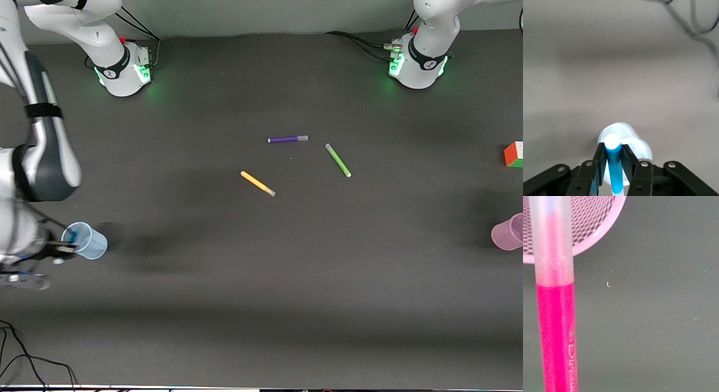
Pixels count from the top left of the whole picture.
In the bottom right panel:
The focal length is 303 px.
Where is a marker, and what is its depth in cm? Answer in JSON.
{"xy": [558, 355], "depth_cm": 12.8}
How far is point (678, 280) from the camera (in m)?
0.332
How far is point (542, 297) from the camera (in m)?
0.120
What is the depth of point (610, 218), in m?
0.161
